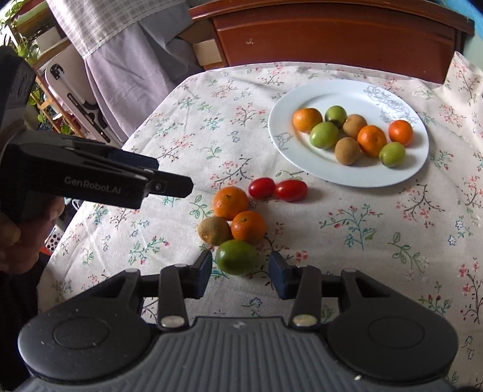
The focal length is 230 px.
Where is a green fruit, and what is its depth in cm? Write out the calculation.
Pixel: (237, 257)
Edge pixels: (233, 275), (240, 240)
Apparent span = sqrt((240 - 233)^2 + (275 - 240)^2) = 36 px
Real span: about 2.5 cm
Depth = focal length * real span / apparent span = 230 * 2.5 / 36 = 16.0 cm
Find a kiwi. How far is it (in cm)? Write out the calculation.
Pixel: (213, 231)
Edge pixels: (200, 237), (228, 223)
Apparent span = sqrt((228 - 200)^2 + (237 - 223)^2) = 31 px
Real span: about 2.8 cm
Depth = focal length * real span / apparent span = 230 * 2.8 / 31 = 20.8 cm
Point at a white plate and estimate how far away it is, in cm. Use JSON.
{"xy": [347, 99], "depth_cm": 27.0}
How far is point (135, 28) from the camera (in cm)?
40.1
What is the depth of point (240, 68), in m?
0.389
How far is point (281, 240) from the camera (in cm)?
19.4
